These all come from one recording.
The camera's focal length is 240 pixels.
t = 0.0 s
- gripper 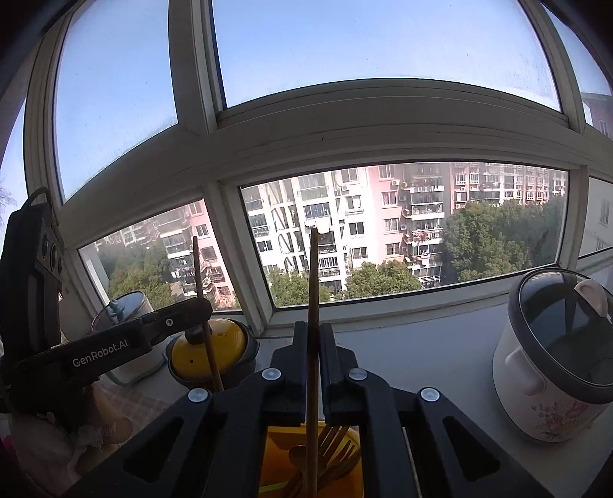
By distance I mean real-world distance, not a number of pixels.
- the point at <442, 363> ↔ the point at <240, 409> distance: 39 centimetres
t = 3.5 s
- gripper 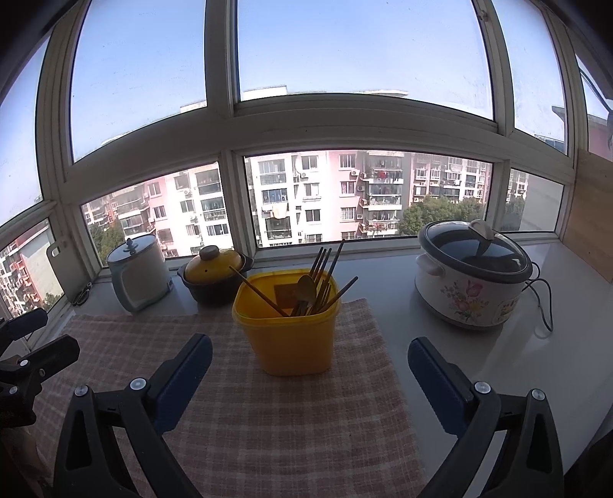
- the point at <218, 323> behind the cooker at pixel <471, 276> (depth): 15 centimetres
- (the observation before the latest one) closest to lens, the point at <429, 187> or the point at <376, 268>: the point at <429, 187>
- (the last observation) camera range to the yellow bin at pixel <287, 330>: 28 centimetres
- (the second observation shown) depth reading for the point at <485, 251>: 37 centimetres
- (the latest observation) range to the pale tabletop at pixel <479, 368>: 31 centimetres
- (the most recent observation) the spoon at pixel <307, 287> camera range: 35 centimetres
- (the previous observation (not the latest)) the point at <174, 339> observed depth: 40 centimetres
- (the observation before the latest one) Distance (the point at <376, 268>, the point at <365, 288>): 5 centimetres
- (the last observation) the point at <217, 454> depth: 23 centimetres
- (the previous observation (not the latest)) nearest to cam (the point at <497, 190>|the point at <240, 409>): the point at <240, 409>
